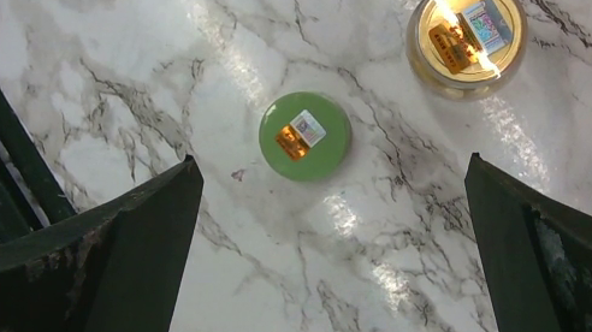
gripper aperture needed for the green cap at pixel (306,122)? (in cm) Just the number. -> 5.1
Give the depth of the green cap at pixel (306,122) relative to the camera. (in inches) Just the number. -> 10.1
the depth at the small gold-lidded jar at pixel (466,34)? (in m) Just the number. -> 0.166
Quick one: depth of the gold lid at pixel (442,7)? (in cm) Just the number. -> 16.8
